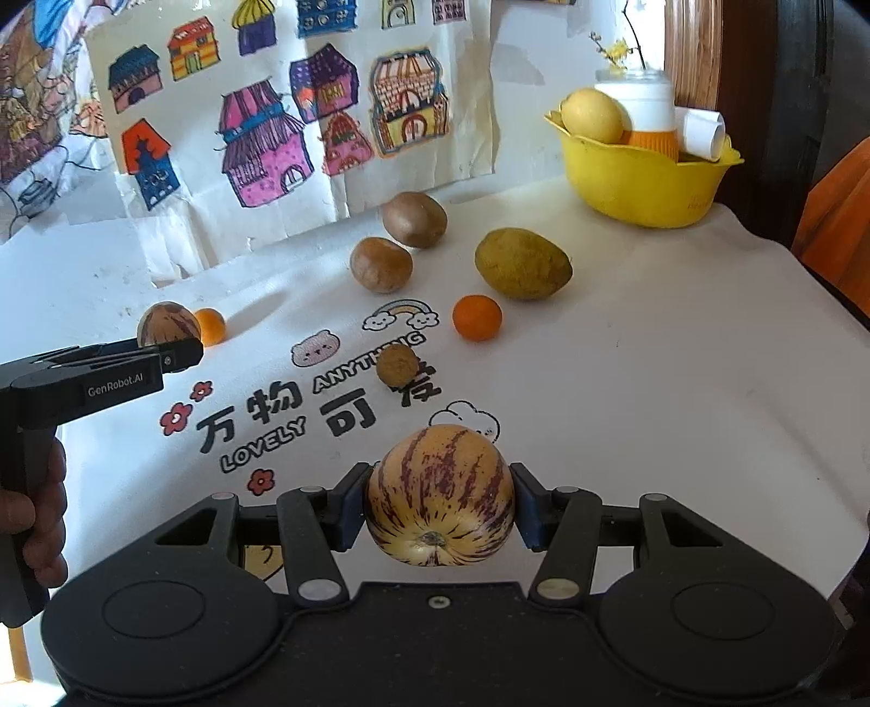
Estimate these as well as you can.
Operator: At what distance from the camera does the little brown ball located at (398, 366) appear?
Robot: about 25.5 cm
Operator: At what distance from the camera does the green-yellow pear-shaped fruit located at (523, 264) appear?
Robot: about 27.6 cm
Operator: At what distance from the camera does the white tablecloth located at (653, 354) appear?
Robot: about 26.0 cm
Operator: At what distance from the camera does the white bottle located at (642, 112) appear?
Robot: about 28.6 cm
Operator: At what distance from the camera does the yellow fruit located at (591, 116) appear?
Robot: about 28.5 cm
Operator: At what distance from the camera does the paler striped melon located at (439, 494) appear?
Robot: about 11.0 cm
